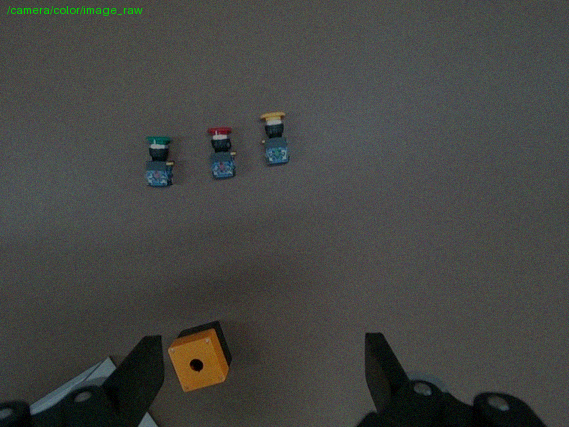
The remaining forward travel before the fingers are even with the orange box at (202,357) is 0.356 m.
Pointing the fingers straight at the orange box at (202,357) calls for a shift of 0.119 m to the left and 0.207 m down.
